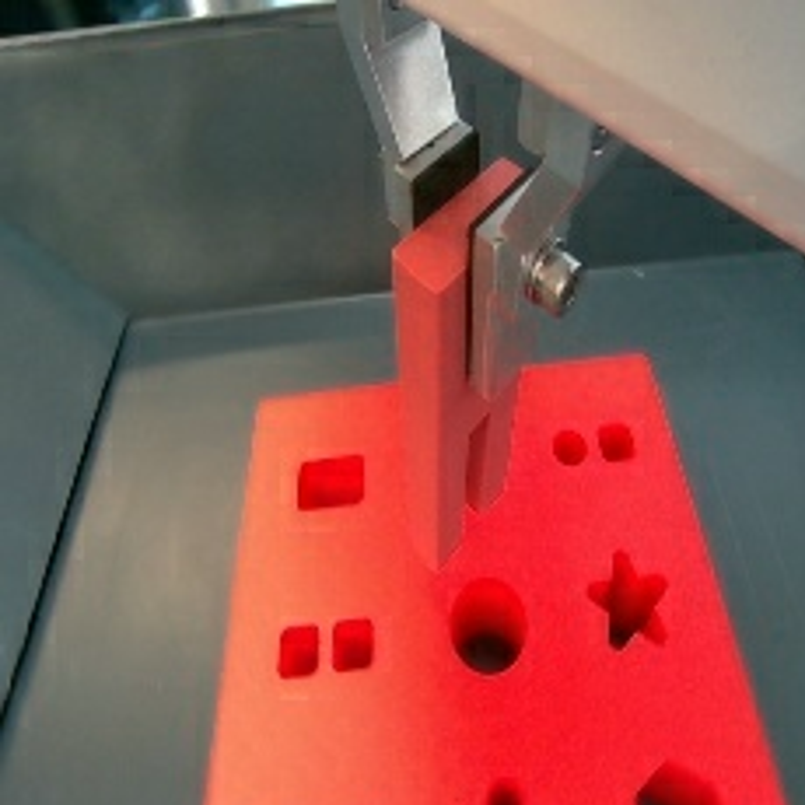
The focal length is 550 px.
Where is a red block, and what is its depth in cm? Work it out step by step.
Pixel: (568, 708)
Edge pixels: (232, 626), (726, 626)
Size in the image = 726 − 232 = 494 px
Actual size ≈ 22.5 cm
Distance from the camera = focal length × actual size ÷ size in the image = 550 × 22.5 ÷ 494 = 25.1 cm
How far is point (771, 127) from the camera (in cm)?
6.2
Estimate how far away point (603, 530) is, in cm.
26.7
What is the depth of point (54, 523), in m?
0.335
